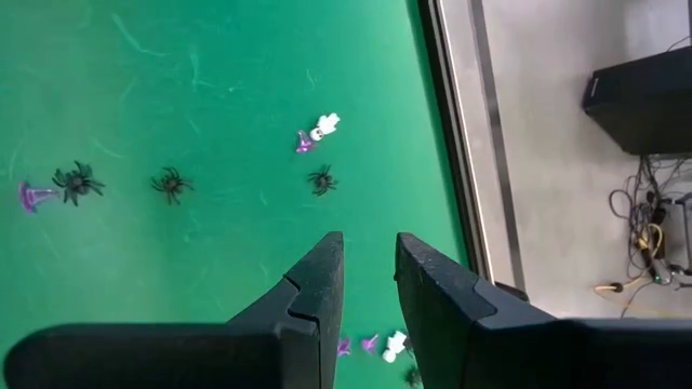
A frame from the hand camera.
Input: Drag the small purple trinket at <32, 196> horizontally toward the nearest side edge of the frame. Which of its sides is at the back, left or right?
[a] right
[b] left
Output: a
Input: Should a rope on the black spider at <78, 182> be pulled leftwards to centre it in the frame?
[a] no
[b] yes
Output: a
